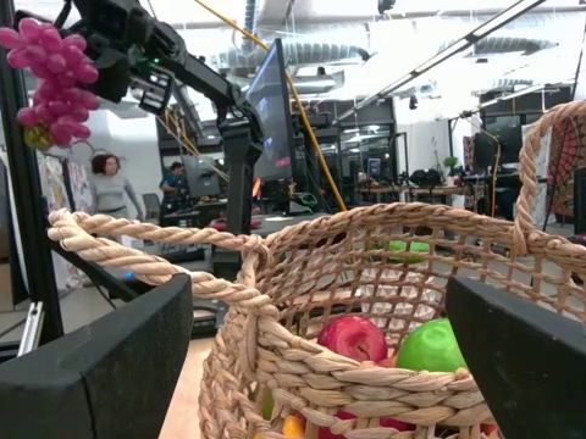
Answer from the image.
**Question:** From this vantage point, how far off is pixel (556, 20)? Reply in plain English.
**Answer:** It's roughly 4.983 m from the lens.

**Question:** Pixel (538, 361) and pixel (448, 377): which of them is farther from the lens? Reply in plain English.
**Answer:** My answer is pixel (448, 377).

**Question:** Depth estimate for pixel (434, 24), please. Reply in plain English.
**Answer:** It's roughly 4.810 m from the lens.

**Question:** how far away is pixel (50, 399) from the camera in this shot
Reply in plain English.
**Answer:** Roughly 0.049 m.

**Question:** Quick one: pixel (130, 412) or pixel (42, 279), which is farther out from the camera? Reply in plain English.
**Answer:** Pixel (42, 279), I'd say.

